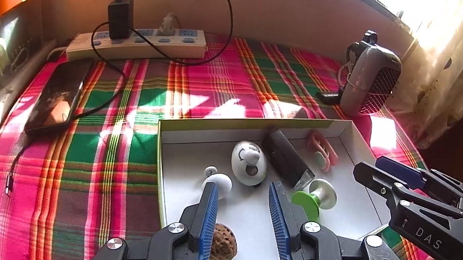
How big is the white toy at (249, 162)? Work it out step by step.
Real span ≈ 4.2 cm
Opposite edges: (249, 141), (249, 185)
Apparent span = 185 − 141 = 44 px
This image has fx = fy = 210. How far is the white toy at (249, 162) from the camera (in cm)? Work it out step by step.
Depth = focal length × real span ÷ apparent span = 210 × 4.2 ÷ 44 = 20.0 cm
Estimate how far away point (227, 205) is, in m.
0.18
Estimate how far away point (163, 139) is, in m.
0.19
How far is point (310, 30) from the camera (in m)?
0.45
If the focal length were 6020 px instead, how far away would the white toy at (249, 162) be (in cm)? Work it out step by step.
Depth = focal length × real span ÷ apparent span = 6020 × 4.2 ÷ 44 = 574.6 cm
